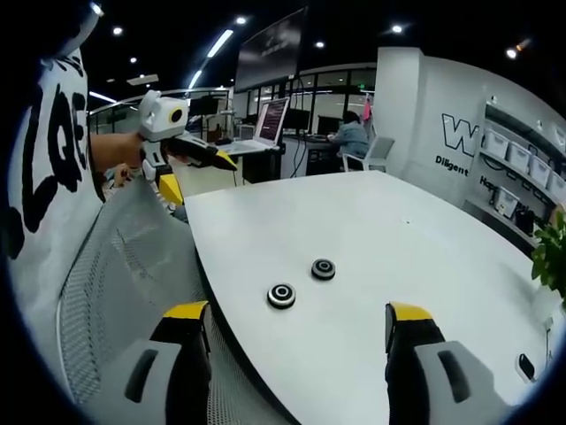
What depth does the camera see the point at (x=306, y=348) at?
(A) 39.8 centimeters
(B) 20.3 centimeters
B
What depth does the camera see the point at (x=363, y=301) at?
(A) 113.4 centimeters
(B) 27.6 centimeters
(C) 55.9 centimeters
B
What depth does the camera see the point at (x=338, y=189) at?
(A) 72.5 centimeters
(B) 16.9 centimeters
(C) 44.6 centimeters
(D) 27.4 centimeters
A
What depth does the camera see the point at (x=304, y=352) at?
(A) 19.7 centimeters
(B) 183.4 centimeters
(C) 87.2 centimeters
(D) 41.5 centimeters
A
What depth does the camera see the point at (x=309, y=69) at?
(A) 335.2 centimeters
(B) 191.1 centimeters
A
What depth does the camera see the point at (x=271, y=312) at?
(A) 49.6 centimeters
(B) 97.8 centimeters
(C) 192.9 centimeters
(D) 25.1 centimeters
D
